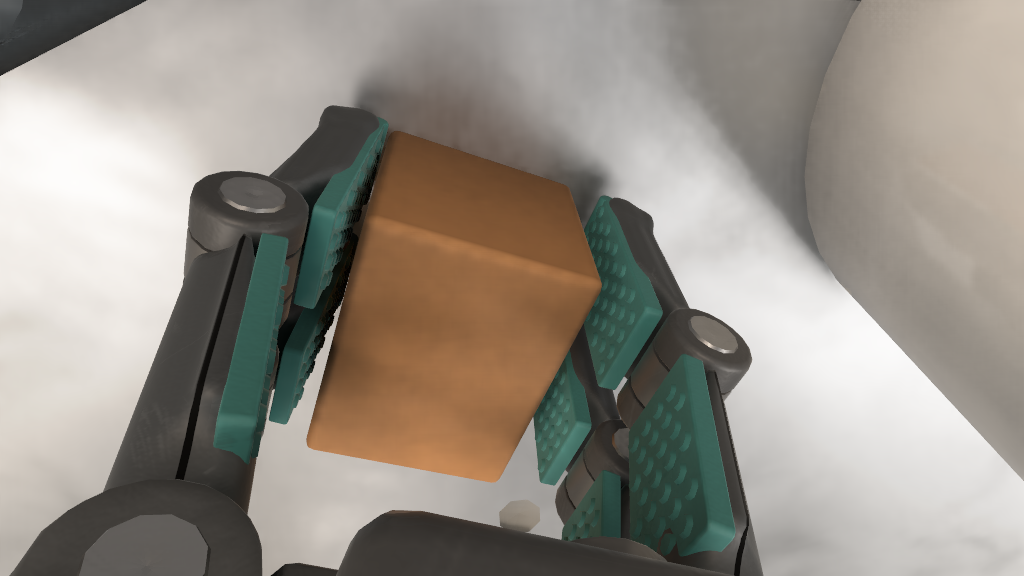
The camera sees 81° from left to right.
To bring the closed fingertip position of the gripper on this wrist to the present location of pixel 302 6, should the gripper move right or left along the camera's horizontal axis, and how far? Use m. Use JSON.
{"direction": "left", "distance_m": 0.031}

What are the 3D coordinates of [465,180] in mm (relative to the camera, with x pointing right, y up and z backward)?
(-10, 23, -127)

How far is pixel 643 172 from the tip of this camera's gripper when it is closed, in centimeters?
5.3

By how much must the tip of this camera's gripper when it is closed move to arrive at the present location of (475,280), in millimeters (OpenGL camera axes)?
(5, 1, 27)

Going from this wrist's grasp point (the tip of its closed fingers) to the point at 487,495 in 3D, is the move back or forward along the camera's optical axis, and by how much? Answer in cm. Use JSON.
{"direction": "forward", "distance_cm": 7.8}

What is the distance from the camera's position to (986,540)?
0.826ft

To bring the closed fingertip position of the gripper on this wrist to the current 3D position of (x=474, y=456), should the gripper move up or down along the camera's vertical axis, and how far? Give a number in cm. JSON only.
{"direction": "down", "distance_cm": 3.8}

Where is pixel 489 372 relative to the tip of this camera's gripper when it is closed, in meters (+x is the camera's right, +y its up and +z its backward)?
(0.007, -0.017, 0.014)

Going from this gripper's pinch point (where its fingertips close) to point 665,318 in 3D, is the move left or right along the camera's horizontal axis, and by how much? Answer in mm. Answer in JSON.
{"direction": "right", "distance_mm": 40}

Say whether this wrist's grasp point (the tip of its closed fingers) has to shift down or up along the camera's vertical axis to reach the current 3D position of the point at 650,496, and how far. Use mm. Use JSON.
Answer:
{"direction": "down", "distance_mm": 31}

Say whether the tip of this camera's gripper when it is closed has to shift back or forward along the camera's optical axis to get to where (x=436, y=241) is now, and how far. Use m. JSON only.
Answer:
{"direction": "back", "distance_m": 0.032}

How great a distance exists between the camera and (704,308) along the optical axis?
17.3cm

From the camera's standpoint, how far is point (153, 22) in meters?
0.122

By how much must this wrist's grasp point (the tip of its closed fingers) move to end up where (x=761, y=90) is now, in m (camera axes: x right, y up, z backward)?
(0.069, 0.045, -0.003)

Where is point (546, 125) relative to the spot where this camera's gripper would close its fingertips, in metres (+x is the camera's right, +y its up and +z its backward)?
(0.019, 0.037, -0.004)

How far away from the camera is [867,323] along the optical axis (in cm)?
18.0

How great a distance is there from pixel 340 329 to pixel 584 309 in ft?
0.151

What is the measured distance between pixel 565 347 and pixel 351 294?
0.138 ft

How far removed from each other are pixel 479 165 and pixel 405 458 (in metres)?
0.068

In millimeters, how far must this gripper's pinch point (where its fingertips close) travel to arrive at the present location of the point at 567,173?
39
